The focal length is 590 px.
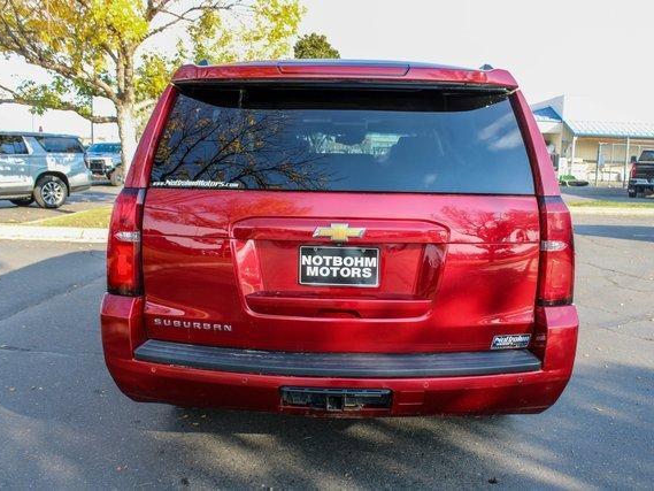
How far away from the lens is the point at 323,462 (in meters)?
3.09

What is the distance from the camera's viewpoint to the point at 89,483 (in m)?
2.88

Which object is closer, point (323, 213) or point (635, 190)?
point (323, 213)

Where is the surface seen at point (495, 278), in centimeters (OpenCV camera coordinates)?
(77, 15, 263)

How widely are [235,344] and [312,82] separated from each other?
4.13 feet

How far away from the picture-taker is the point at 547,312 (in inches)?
105

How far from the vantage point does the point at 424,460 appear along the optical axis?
3133mm

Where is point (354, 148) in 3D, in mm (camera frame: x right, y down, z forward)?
(130, -453, 2746)

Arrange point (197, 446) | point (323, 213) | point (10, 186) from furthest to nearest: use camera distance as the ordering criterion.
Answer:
point (10, 186), point (197, 446), point (323, 213)

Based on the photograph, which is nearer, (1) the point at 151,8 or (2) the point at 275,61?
(2) the point at 275,61

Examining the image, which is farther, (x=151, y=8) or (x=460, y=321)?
(x=151, y=8)

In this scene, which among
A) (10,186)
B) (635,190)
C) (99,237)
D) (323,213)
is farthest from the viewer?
(635,190)

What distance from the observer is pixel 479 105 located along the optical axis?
9.24 ft

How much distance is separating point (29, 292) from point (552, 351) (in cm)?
578

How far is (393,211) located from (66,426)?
2.38 meters

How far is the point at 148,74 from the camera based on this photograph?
42.1ft

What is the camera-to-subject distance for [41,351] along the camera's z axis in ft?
15.5

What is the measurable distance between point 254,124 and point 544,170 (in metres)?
1.37

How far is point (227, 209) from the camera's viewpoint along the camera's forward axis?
2629 mm

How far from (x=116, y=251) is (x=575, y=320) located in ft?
7.06

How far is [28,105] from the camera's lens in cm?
1298

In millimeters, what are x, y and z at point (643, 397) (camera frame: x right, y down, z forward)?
(2167, 1040, 3959)

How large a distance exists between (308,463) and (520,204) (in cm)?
171
